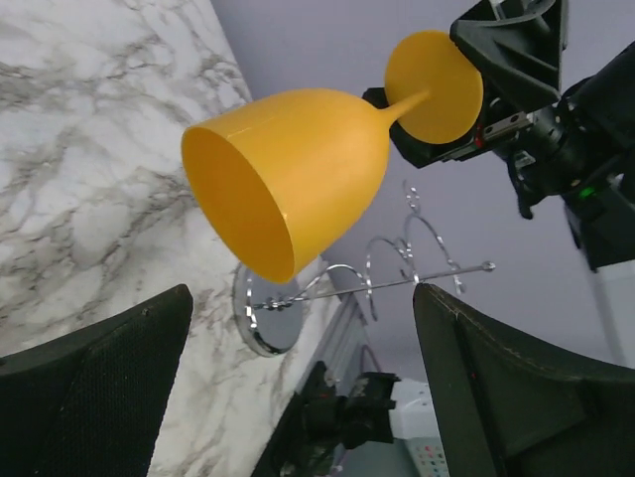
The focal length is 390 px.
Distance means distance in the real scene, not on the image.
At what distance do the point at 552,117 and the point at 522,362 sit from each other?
297 mm

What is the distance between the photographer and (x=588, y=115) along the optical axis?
12.08 inches

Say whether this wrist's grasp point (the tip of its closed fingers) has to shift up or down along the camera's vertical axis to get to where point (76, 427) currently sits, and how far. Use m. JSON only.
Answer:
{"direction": "down", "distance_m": 0.018}

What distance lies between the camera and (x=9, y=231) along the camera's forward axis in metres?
0.297

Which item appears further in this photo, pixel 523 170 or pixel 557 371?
pixel 523 170

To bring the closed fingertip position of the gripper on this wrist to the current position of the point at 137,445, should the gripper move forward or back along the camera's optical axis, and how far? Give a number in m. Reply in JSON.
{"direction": "back", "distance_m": 0.047}

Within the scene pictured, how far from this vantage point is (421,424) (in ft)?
1.633

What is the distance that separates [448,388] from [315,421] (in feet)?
1.594

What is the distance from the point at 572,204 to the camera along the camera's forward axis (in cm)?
32.9

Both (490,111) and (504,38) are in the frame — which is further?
(490,111)

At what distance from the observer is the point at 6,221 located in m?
0.297

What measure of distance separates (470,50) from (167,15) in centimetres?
46.5

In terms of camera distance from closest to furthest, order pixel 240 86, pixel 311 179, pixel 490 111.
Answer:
pixel 311 179 < pixel 490 111 < pixel 240 86

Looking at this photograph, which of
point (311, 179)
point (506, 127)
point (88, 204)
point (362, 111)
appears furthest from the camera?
point (88, 204)

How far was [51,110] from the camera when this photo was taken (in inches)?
13.74

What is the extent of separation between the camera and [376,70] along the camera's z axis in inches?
25.26

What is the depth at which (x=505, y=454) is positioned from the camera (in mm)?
78

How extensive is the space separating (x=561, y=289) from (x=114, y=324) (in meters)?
0.764

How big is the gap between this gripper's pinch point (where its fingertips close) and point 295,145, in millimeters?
61

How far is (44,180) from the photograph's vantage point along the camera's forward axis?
0.329 metres

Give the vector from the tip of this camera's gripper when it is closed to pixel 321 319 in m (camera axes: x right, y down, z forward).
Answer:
(0.009, 0.118, 0.555)

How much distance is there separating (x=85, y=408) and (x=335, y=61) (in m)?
0.674

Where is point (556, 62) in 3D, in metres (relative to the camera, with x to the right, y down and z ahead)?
(0.150, -0.116, 0.246)

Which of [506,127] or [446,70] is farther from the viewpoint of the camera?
[506,127]

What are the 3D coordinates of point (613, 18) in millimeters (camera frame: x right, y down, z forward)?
(390, -300, 514)

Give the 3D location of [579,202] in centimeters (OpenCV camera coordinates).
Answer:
(21.8, -3.5, 32.4)

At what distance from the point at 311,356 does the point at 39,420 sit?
598 mm
